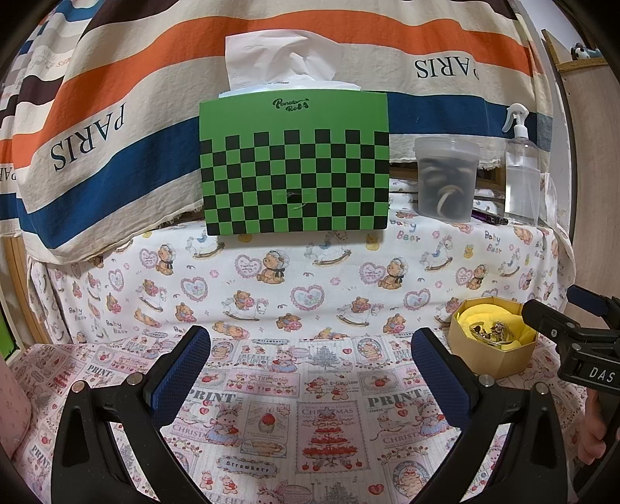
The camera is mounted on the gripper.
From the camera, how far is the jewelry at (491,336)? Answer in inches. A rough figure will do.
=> 9 inches.
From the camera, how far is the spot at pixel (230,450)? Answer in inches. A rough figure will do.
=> 5 inches.
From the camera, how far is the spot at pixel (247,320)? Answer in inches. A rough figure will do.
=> 11 inches.
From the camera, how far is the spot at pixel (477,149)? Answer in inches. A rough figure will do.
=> 8 inches.
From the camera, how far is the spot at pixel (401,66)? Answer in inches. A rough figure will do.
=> 10 inches.
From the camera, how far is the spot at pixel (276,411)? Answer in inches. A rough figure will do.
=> 7 inches.
